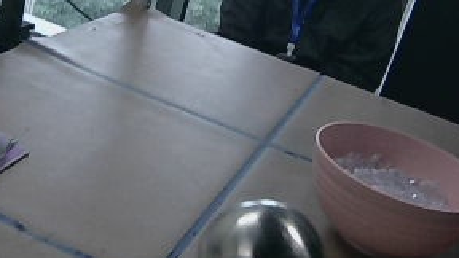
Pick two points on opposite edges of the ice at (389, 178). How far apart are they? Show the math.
True size ≈ 13.1 cm
Endpoints: (345, 156), (446, 206)
Apparent size = √((446 - 345)² + (206 - 156)²) = 113 px
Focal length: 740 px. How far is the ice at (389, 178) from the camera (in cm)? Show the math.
Depth = focal length × true size / apparent size = 740 × 13.1 / 113 = 85.8 cm
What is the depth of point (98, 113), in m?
0.997
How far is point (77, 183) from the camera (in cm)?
80.2
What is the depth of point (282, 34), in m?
2.077
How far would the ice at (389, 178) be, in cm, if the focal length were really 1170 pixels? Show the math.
Depth = focal length × true size / apparent size = 1170 × 13.1 / 113 = 135.6 cm
